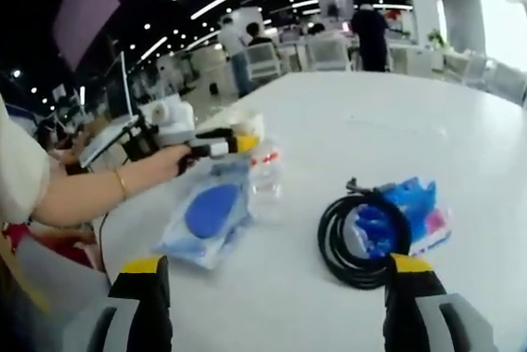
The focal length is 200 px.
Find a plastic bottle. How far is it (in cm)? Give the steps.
Location: (265, 162)
Edges: (249, 179), (280, 180)
Size in the image = sqrt((280 - 249)**2 + (180 - 179)**2) = 31 px
Actual size ~ 4.4 cm
Depth = focal length * actual size / size in the image = 200 * 4.4 / 31 = 28.4 cm
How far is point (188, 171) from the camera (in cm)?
42.2
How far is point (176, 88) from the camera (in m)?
4.376
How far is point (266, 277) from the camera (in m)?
0.198
